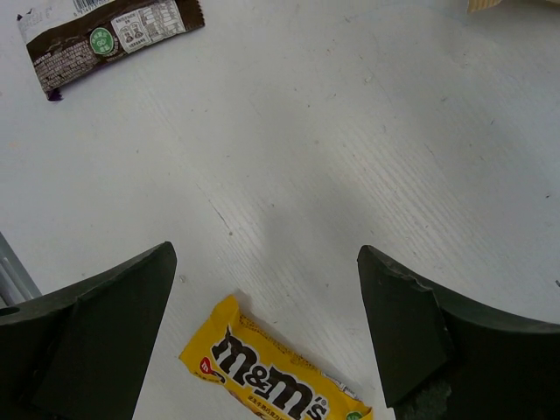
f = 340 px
**What depth does the camera see the spot at x=367, y=190 at? Report lengths in cm.**
21.6cm

**How far away does the spot at x=192, y=256 sit from the point where this was shot? Report lengths in cm.**
24.0cm

**I want to know how far the spot at x=181, y=178 is from the spot at x=192, y=256. Report lengths in cm.**
5.5cm

**Work out how far the spot at x=399, y=136 is from the camera's viewpoint. Report lengths in cm.**
21.1cm

